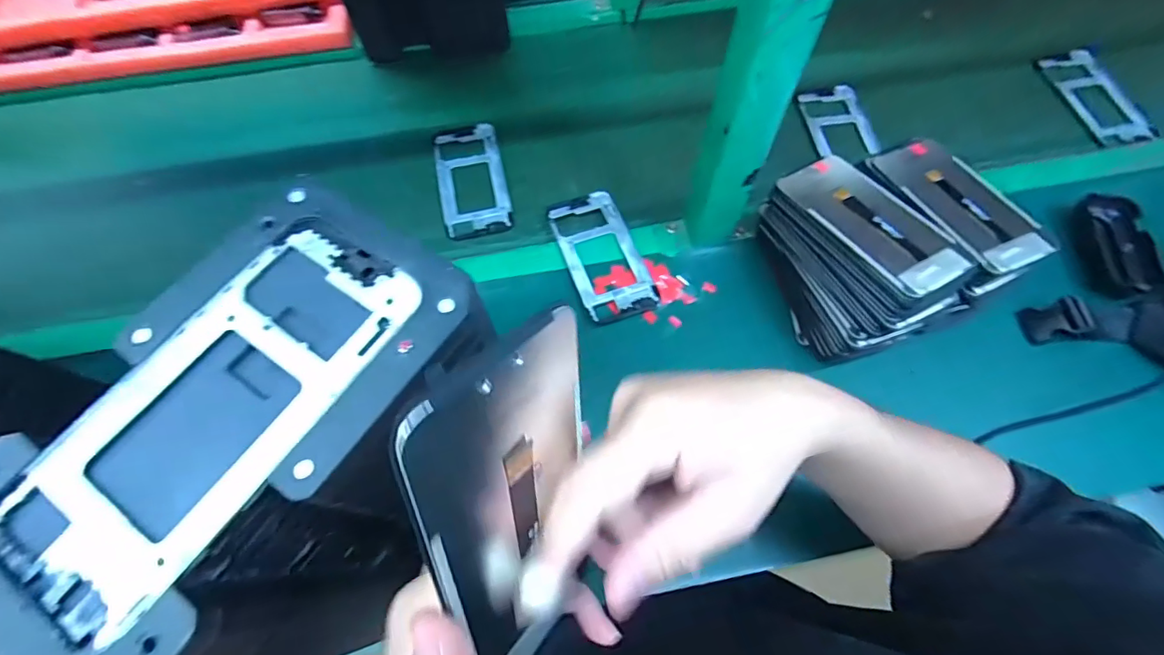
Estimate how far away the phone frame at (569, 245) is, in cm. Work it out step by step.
Endpoints: (577, 197), (627, 315)
True size ≈ 13.3 cm
Apparent size = √((627 − 577)² + (315 − 197)²) = 128 px
Focal length ≈ 500 px
Distance = focal length × true size ÷ apparent size = 500 × 13.3 ÷ 128 = 52.0 cm
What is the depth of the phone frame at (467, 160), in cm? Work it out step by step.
Endpoints: (459, 128), (482, 235)
True size ≈ 12.6 cm
Apparent size = √((482 − 459)² + (235 − 128)²) = 109 px
Distance = focal length × true size ÷ apparent size = 500 × 12.6 ÷ 109 = 57.8 cm
